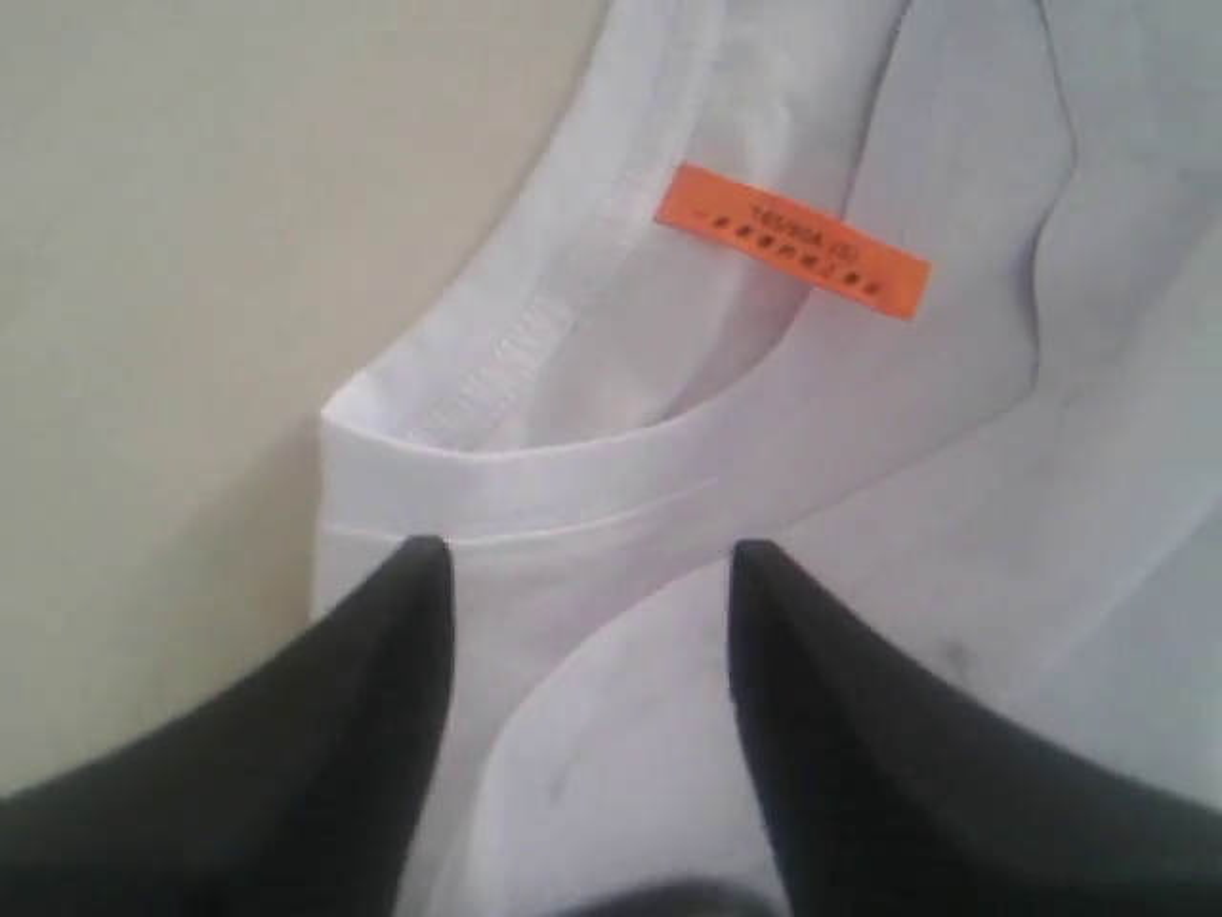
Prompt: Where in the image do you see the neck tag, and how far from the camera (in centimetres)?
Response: [793, 241], 19.1 centimetres

